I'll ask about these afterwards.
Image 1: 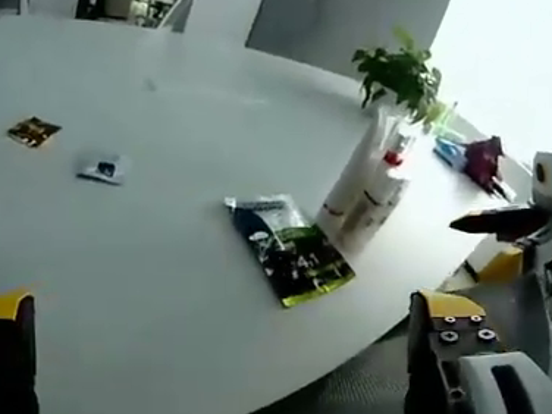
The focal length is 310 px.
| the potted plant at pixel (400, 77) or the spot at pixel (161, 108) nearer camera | the spot at pixel (161, 108) |
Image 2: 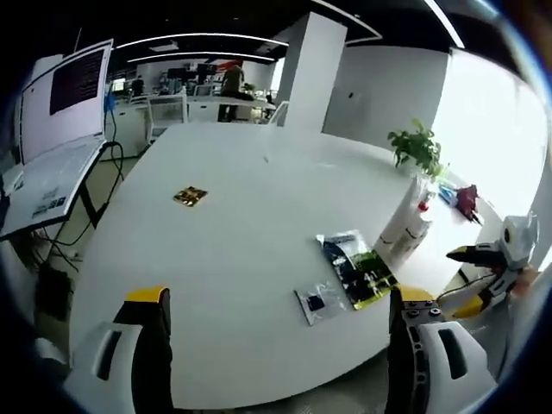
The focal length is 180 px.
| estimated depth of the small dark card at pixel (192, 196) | 38 cm |
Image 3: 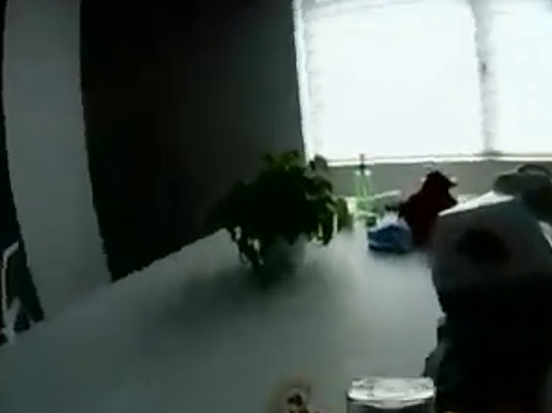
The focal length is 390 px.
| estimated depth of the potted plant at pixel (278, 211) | 108 cm |
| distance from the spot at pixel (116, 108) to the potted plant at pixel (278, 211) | 281 cm |
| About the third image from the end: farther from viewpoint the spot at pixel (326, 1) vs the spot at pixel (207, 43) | the spot at pixel (326, 1) |
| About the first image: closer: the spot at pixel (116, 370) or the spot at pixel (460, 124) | the spot at pixel (116, 370) |
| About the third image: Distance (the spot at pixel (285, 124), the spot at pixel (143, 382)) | 228 cm |
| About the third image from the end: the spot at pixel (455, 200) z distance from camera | 81 cm |
